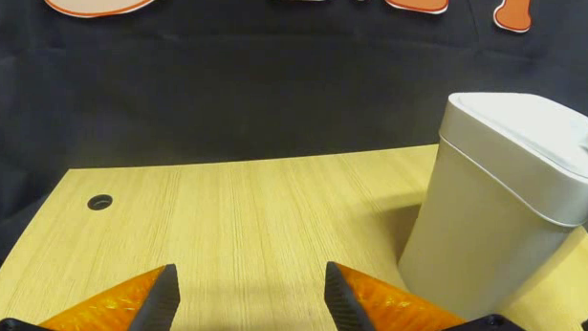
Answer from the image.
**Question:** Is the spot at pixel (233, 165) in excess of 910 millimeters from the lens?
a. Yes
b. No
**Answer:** b.

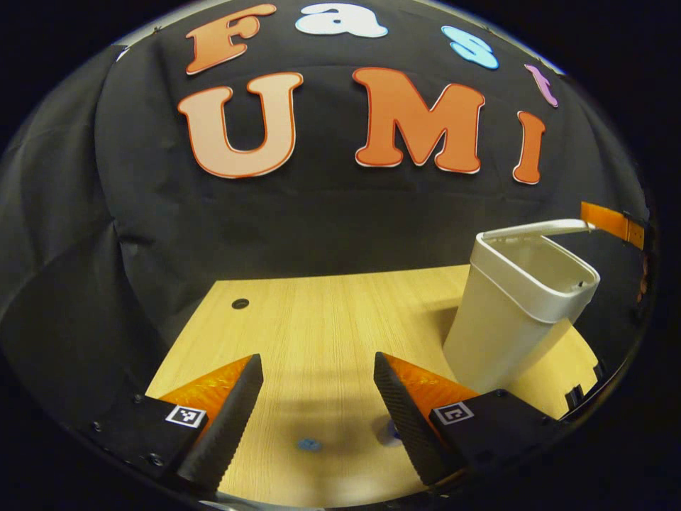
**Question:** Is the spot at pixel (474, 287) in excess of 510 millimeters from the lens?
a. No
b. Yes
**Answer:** a.

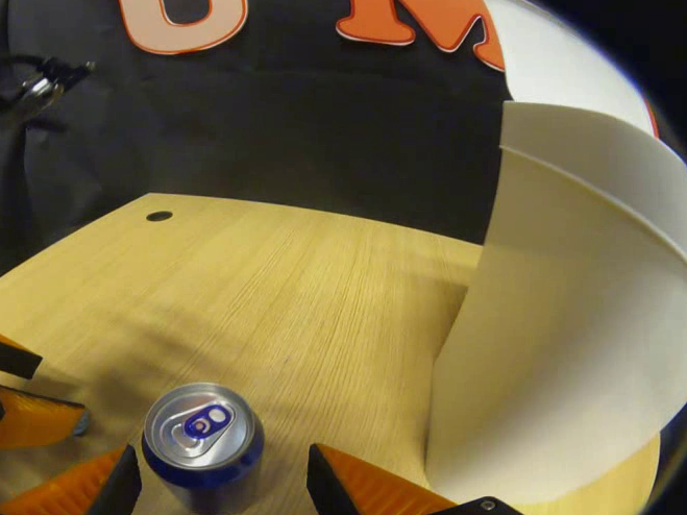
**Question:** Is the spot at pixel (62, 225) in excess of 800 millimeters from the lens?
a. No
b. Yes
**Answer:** a.

